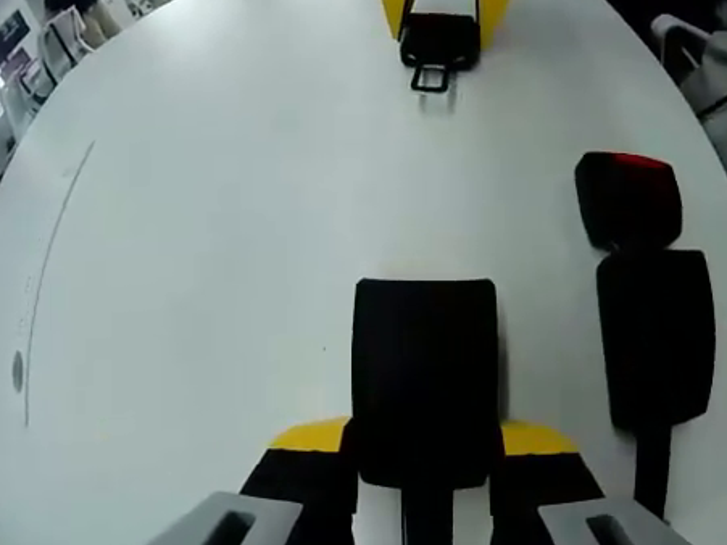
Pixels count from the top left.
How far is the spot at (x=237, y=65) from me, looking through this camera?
25.2 cm
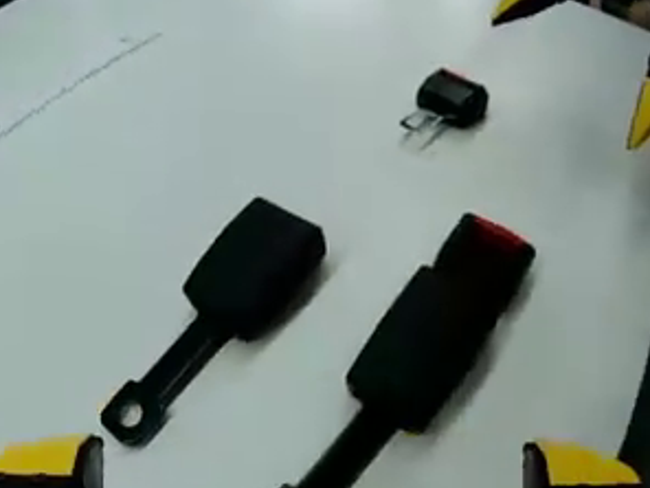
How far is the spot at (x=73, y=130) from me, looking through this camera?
37.9 cm
